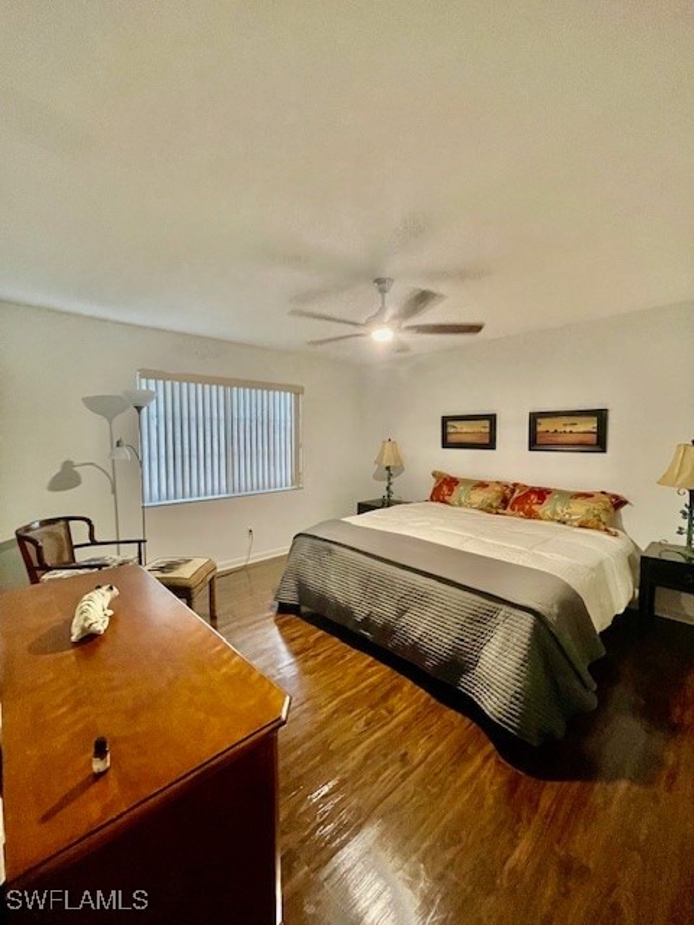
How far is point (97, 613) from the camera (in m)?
1.259
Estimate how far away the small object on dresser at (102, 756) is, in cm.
74.6
